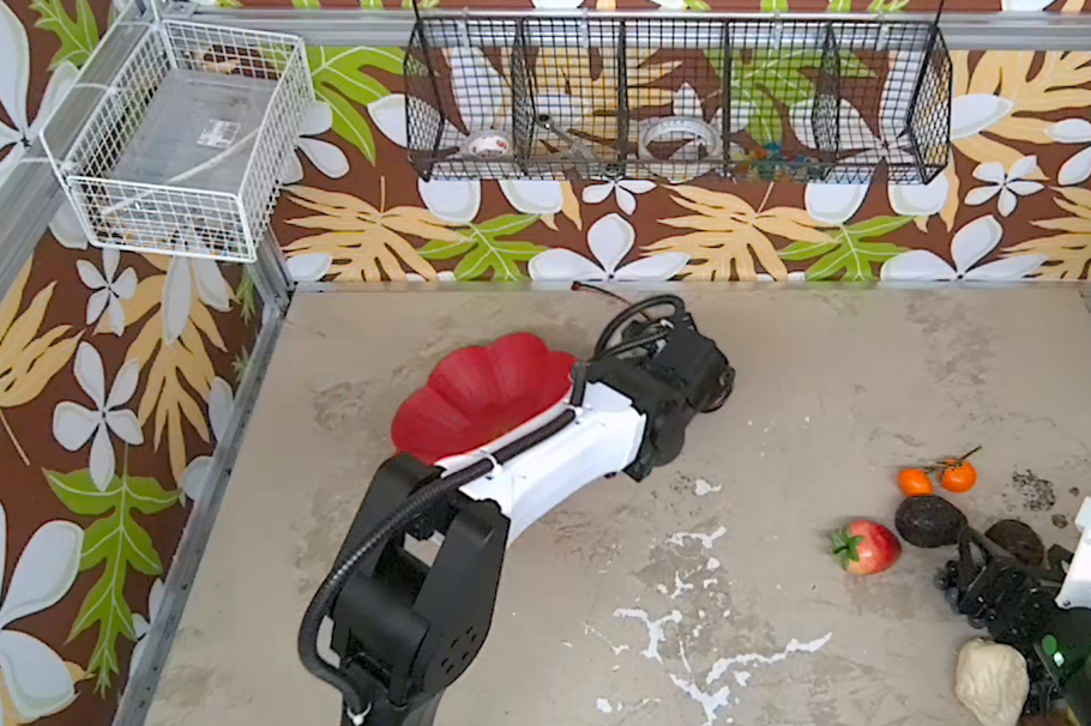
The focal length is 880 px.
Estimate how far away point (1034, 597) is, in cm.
69.6
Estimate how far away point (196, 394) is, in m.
1.05
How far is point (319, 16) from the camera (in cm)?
94.1
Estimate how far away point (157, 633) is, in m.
0.96
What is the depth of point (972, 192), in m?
1.14
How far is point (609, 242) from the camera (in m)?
1.21
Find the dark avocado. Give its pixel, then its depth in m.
(928, 521), 0.943 m
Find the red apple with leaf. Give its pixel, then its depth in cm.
(863, 548), 93.1 cm
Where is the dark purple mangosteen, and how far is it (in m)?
(1016, 536), 0.932 m
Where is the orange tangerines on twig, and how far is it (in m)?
(957, 475), 1.012 m
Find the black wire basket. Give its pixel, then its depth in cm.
(757, 86), 99.3 cm
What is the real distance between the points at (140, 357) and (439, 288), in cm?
41.9
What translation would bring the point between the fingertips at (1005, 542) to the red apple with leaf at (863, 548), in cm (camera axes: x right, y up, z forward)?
-9.9, -3.0, 12.7
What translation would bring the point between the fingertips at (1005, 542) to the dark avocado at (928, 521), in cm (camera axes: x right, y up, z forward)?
-2.7, -0.4, 13.9
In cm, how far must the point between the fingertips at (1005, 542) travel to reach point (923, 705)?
19.5
